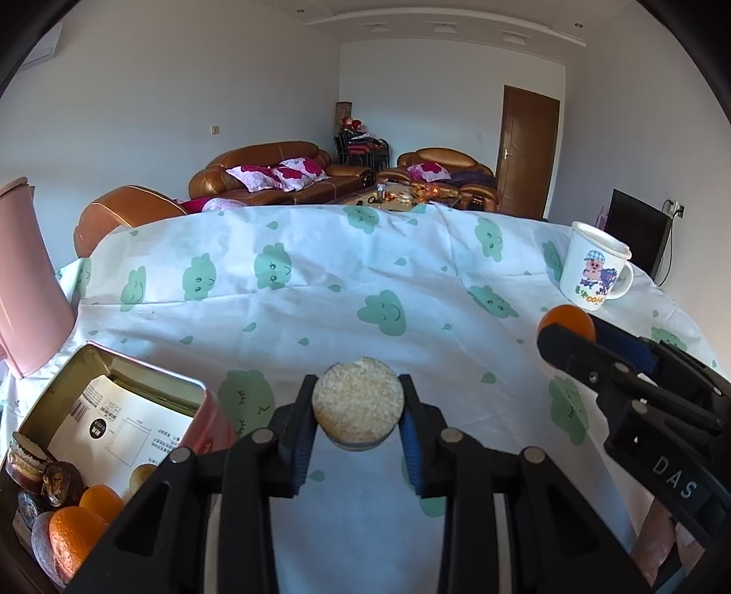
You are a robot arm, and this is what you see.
**Question:** Is the round crumb-topped cake's width bigger than 6.9 centimetres?
**Answer:** nope

**Question:** Give me the range from the camera to the round crumb-topped cake. (Unit: cm)
**Answer:** 9 centimetres

